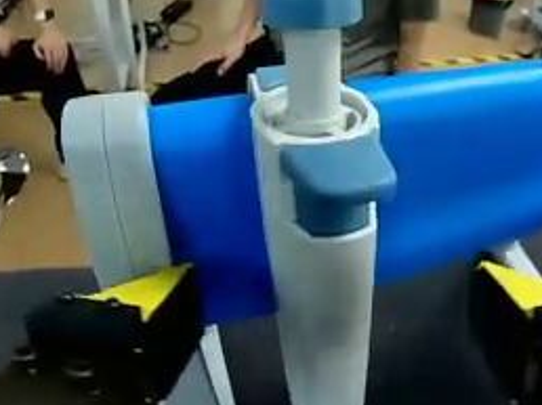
Of the hanging pipette near [320, 210] and the blue stand near [524, 147], the one nearer the lens is the hanging pipette.
The distance between the lens and the point at [162, 15] is 2.332 meters.
The range from the camera to the point at [200, 259] is 0.119 meters.
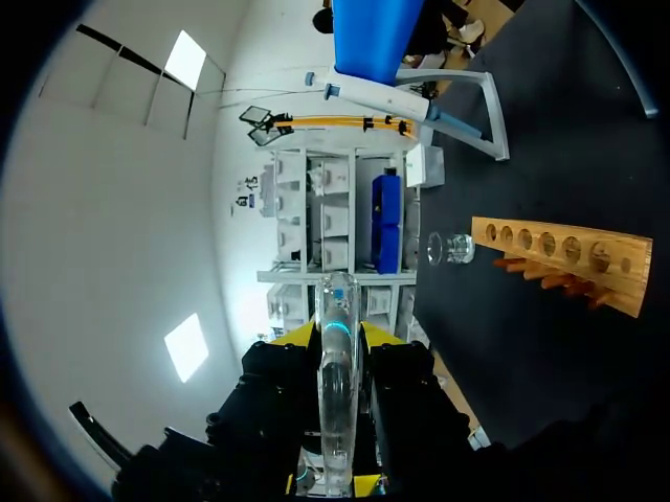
Of the point at [190, 279] and the pipette near [377, 99], the one nearer the lens is the pipette near [377, 99].
The distance between the lens and the point at [432, 299] is 0.584 meters.
The range from the camera to the point at [369, 318] is 2.116 meters.
